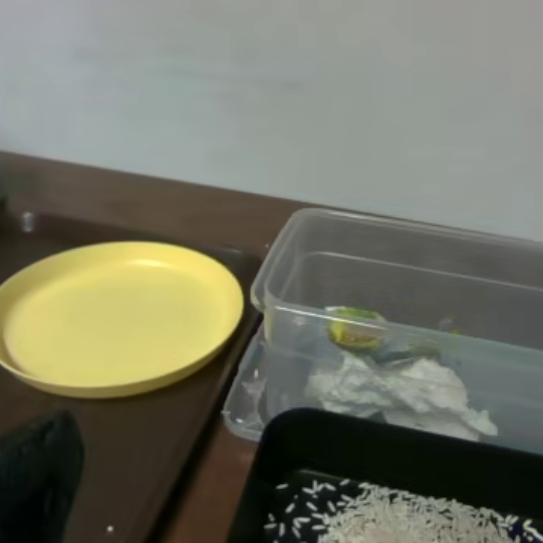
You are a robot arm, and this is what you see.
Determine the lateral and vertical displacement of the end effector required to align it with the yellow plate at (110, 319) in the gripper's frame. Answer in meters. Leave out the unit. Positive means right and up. (-0.158, -0.121)
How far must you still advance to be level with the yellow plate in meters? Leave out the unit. 0.255
